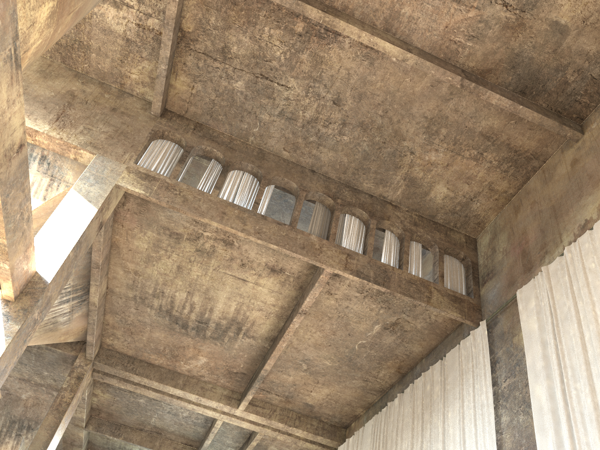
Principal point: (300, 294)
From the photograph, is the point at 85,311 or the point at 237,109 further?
the point at 85,311

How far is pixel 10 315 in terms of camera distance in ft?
24.8

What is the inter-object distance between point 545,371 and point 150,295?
364 inches

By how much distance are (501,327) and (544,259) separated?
154 cm

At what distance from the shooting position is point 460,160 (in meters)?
11.2

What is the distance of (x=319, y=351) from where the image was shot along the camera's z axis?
1374 centimetres

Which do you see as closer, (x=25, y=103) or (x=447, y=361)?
(x=25, y=103)

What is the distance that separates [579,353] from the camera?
7.67 meters

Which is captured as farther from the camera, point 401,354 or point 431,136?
point 401,354

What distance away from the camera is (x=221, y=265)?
466 inches

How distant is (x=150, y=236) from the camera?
11515 millimetres

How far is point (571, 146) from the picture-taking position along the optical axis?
10.2 m

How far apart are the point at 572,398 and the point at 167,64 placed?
9.44 m

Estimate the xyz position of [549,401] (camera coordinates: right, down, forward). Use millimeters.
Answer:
(3849, 1649, 7931)

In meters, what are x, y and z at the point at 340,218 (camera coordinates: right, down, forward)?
(0.94, -1.76, 11.93)

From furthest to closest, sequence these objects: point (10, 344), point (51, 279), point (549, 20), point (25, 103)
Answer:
point (25, 103) > point (549, 20) > point (51, 279) > point (10, 344)

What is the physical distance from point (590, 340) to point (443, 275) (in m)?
4.17

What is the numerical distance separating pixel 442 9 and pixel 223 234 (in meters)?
5.92

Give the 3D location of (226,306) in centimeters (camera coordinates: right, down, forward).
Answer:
(-185, 31, 1297)

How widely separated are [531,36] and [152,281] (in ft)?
31.3

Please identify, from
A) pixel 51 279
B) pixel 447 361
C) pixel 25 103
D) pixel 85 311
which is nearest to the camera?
pixel 51 279

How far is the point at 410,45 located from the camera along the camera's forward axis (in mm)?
9532

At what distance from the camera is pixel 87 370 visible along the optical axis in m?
15.0
